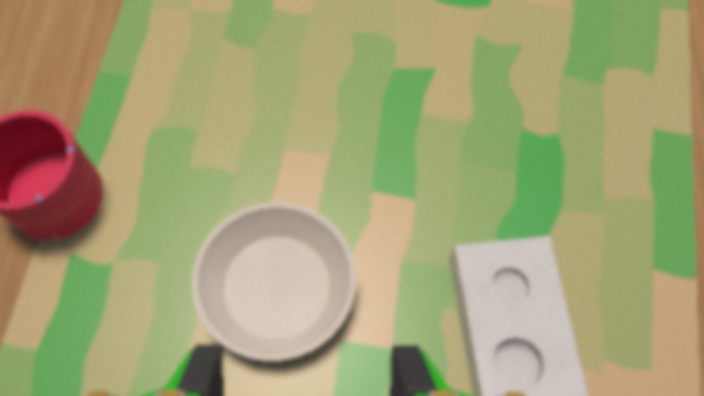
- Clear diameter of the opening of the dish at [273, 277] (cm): 7.3 cm
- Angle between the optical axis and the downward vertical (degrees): 24°
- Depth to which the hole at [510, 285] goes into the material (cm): 0.5 cm
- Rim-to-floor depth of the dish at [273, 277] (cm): 1.5 cm
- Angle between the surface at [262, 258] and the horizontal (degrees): 0°
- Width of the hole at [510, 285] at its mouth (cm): 1.8 cm
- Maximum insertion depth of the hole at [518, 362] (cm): 0.9 cm
